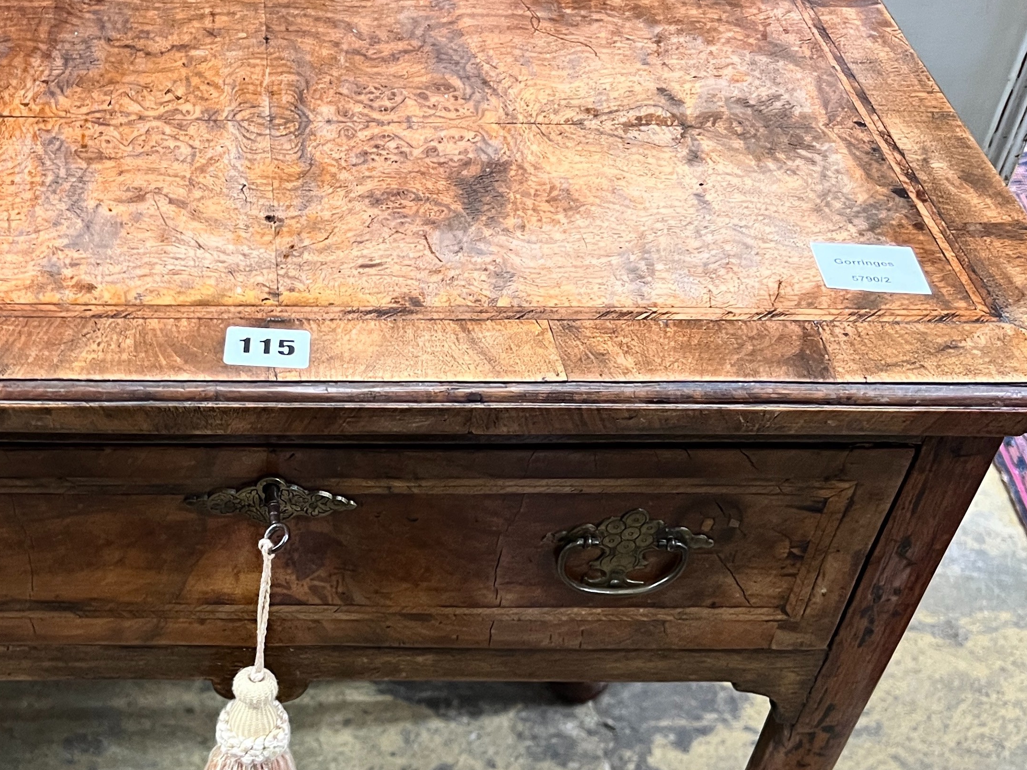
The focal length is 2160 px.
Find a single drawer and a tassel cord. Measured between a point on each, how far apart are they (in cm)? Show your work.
Single drawer: pixel (331, 565), depth ≈ 99.2 cm
Tassel cord: pixel (265, 592), depth ≈ 97.9 cm
Offset in the image plane ≈ 3.3 cm
Depth offset = 99.2 − 97.9 = 1.3 cm
Straight-line distance = √(offset in the image plane² + depth offset²) = √(3.3² + 1.3²) = 3.5 cm
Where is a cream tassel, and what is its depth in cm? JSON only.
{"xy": [250, 756], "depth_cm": 103.8}
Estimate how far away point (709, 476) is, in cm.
94.6
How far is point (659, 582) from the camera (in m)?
0.991
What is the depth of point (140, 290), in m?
0.945
